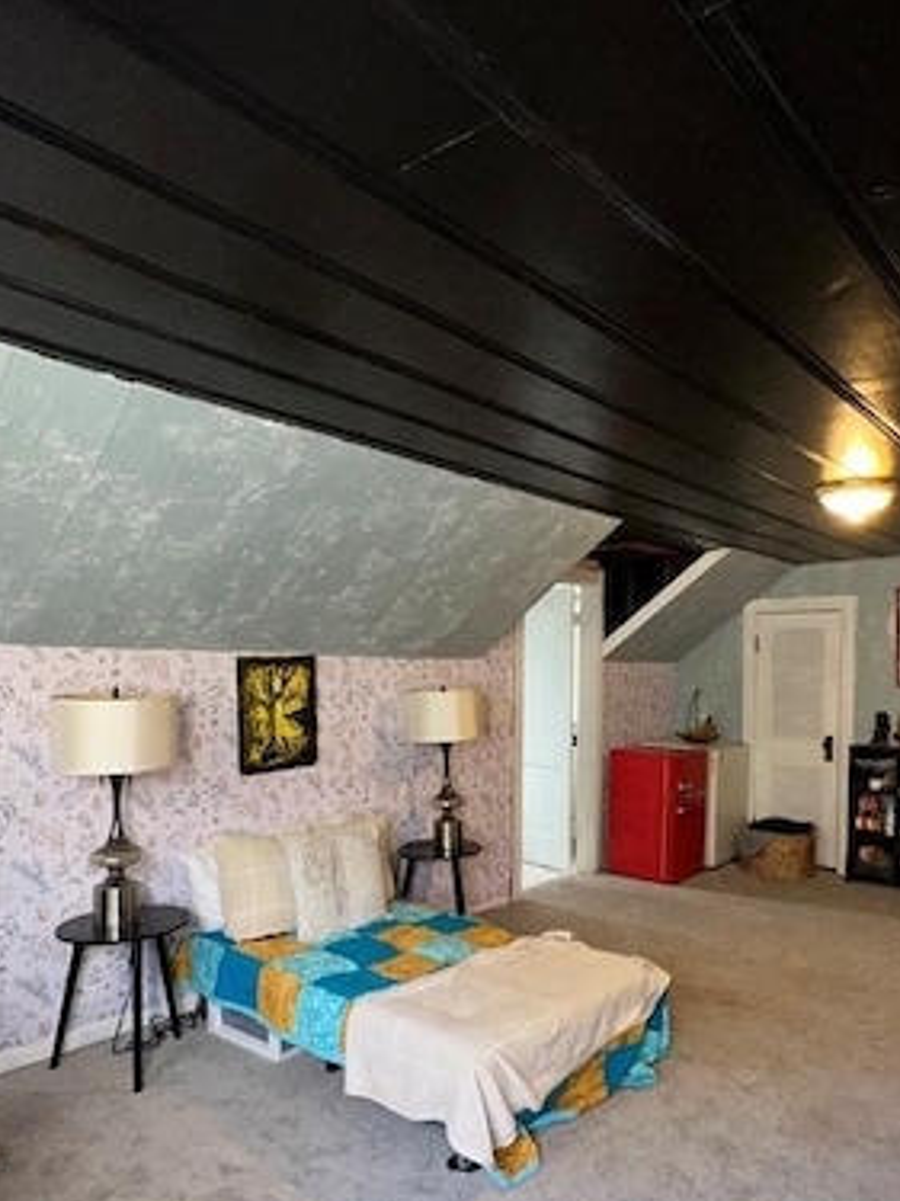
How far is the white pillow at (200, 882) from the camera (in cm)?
337.1
